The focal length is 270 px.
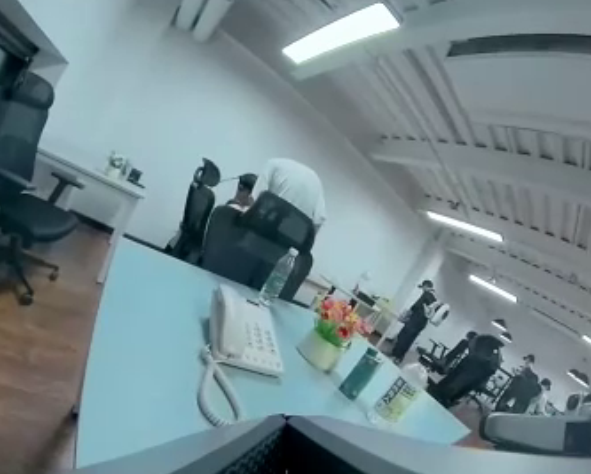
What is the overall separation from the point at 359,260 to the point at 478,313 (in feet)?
9.840

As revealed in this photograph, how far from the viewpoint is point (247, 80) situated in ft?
10.022

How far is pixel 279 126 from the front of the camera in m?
3.390

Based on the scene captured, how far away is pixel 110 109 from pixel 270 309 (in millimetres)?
2767

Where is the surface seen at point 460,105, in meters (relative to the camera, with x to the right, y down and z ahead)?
(1.751, -1.465, 2.567)

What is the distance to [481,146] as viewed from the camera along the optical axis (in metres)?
2.983

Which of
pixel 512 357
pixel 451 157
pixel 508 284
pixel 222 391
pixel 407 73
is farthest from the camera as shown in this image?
pixel 508 284

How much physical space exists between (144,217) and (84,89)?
1.474 m

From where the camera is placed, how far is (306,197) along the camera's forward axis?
1836 mm

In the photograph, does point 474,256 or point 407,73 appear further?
point 474,256

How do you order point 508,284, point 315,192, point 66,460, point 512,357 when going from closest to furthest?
point 66,460 < point 315,192 < point 512,357 < point 508,284

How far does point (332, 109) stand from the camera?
3706 mm

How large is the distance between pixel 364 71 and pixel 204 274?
3113 millimetres

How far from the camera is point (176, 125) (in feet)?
9.039

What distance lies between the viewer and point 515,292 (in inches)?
180.49

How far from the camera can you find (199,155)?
296.4 cm

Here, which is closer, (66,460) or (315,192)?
(66,460)

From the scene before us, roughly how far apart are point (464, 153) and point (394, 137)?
4.042 feet

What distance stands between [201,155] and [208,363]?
2.944 metres

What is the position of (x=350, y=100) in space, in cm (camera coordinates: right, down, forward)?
(78.5, -198.9, 373.3)

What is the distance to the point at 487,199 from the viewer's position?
3.986 m

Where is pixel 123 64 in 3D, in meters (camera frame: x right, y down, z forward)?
(-1.712, -1.824, 2.292)

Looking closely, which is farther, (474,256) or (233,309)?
(474,256)
